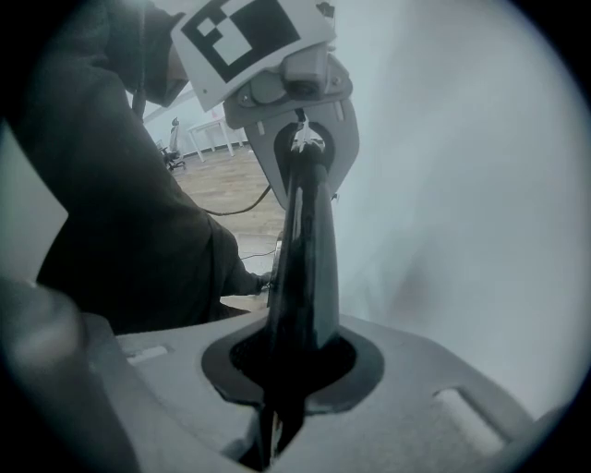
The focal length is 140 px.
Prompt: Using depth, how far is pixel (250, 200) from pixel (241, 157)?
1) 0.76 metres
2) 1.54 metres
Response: 2) 1.54 metres

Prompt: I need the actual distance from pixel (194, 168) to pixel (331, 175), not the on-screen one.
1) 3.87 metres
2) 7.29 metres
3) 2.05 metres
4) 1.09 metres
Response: 1) 3.87 metres

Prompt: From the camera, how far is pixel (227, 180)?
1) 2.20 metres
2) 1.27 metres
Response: 1) 2.20 metres

